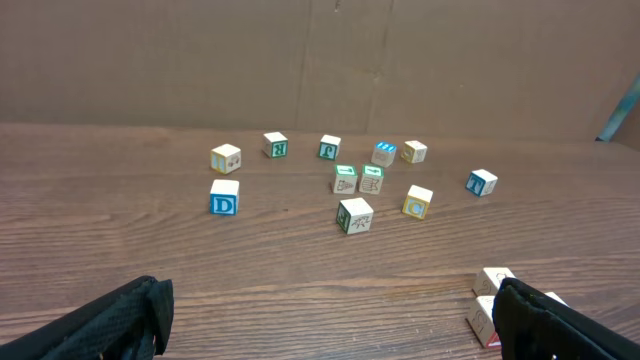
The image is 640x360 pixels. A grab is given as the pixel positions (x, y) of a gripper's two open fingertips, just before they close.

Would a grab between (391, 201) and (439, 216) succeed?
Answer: Yes

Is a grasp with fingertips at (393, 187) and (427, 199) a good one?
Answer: No

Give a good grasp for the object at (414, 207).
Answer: [[397, 201], [433, 213]]

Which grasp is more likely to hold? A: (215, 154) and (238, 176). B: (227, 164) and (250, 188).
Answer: A

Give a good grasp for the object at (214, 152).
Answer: [[213, 173], [244, 160]]

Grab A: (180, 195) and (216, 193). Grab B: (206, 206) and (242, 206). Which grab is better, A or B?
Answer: B

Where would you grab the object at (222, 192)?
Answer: [[203, 202], [247, 204]]

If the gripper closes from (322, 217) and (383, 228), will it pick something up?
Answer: Yes

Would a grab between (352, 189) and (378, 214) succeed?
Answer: No

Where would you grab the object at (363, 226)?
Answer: [[335, 207], [369, 238]]

